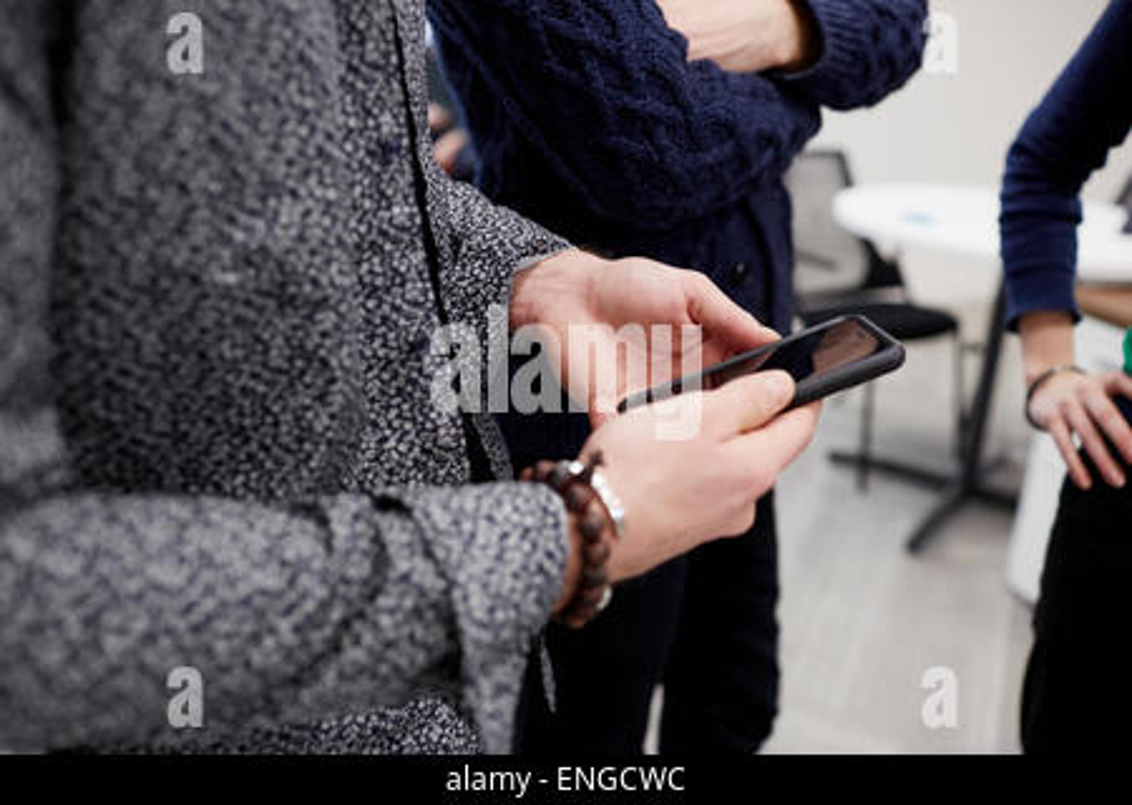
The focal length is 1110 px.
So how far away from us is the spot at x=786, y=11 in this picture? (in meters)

That's 0.691 m.

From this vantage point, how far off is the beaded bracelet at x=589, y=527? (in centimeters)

Approximately 51.7 cm.

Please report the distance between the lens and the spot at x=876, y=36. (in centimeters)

Close to 70.3 cm.

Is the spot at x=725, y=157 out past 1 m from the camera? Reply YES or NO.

NO

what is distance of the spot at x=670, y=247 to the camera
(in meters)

Looks like 0.692 m.

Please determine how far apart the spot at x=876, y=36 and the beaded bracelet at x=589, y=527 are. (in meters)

They're about 0.391 m apart.

